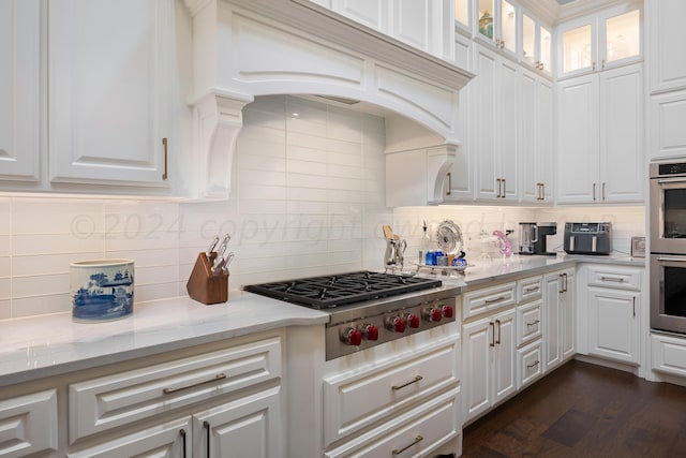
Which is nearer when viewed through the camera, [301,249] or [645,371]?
[301,249]

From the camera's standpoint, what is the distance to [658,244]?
3234mm

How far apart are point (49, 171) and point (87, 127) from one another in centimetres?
18

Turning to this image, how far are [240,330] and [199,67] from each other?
1.00m

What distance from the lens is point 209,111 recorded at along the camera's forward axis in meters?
1.58

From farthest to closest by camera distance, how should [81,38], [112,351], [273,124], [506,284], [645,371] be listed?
[645,371] > [506,284] > [273,124] > [81,38] > [112,351]

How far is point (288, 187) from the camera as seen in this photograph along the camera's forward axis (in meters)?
2.29

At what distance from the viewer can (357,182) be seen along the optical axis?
265cm

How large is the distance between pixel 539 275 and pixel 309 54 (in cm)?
230

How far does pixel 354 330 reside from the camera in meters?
1.68

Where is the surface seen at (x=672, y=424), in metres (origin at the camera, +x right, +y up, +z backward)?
(2.02, -1.20, -2.61)

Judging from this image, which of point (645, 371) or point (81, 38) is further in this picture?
point (645, 371)

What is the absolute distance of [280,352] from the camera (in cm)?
156

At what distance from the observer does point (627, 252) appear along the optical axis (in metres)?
3.91

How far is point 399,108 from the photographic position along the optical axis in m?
2.21

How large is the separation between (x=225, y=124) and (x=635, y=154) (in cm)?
346

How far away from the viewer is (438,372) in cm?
210

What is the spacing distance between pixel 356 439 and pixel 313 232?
1.10 meters

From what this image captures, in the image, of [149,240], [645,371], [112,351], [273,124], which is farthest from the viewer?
[645,371]

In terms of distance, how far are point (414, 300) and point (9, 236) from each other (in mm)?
1595

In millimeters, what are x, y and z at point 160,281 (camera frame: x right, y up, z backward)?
(-794, -228, -1847)

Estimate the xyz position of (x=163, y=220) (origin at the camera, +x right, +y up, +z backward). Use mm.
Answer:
(-779, 37, -1844)

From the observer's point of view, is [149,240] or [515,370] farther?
[515,370]
